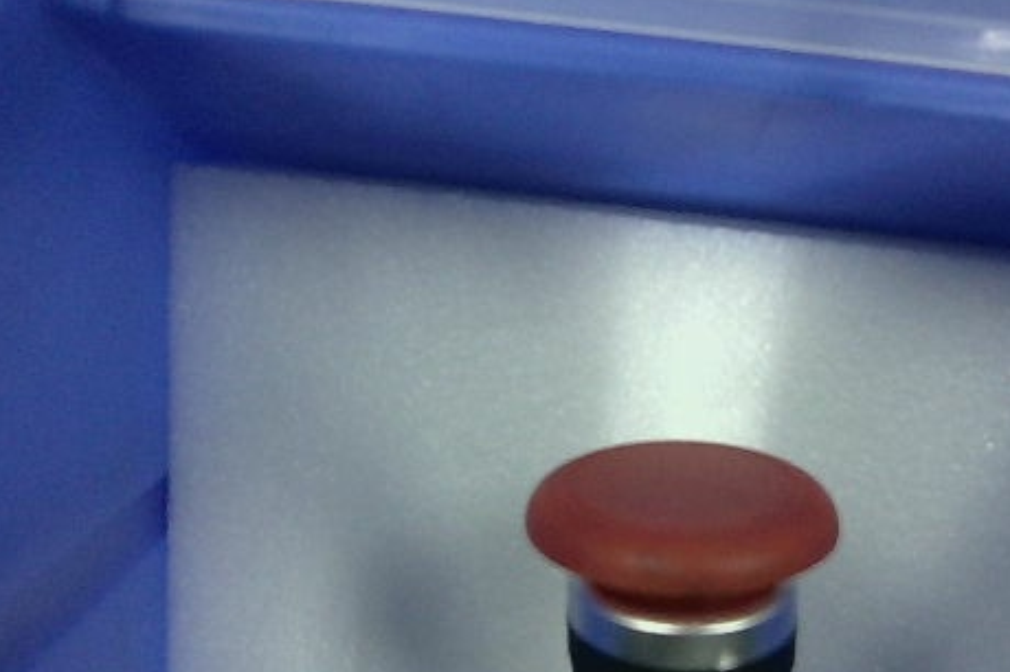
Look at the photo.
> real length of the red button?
I'd guess 41 millimeters.
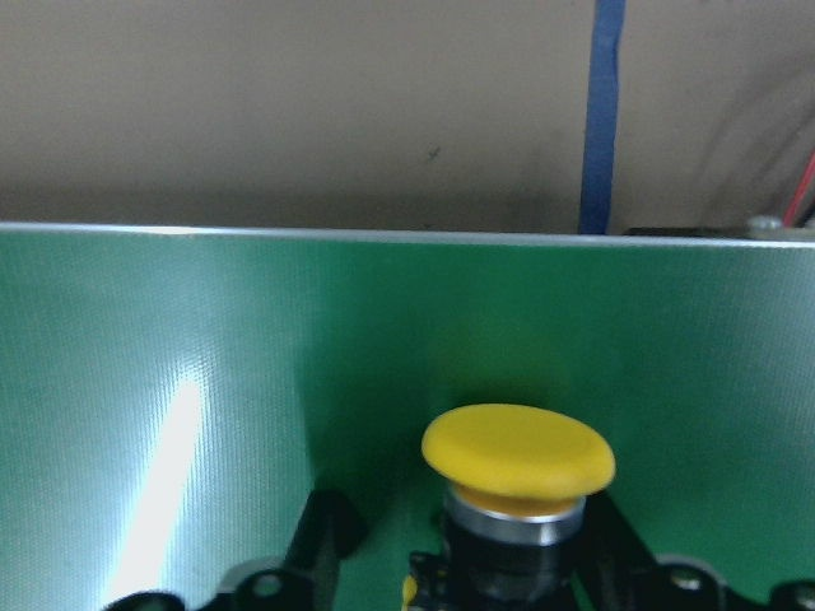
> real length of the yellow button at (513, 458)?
I'd guess 38 millimeters.
